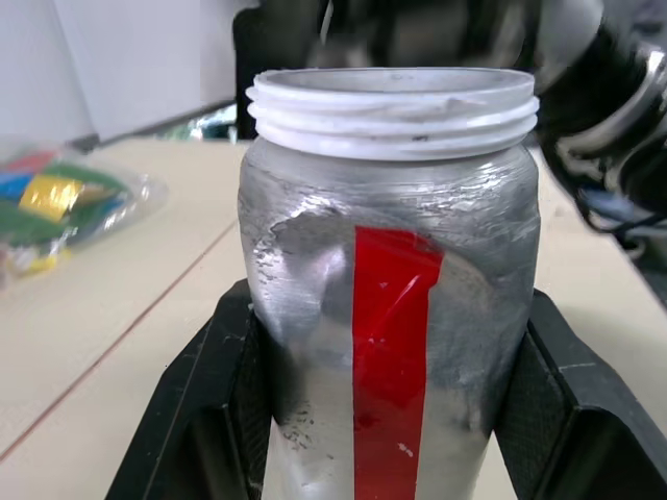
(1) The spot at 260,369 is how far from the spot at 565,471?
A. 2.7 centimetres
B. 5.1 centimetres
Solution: B.
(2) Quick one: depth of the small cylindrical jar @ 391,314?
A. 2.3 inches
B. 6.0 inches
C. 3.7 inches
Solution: A.
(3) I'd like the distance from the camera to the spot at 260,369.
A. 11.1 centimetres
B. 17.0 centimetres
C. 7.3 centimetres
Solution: C.
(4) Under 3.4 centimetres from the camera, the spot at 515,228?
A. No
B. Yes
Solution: A.
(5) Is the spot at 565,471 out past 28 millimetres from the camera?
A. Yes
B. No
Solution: A.
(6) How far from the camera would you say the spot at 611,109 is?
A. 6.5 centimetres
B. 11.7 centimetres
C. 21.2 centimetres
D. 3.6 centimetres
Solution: C.
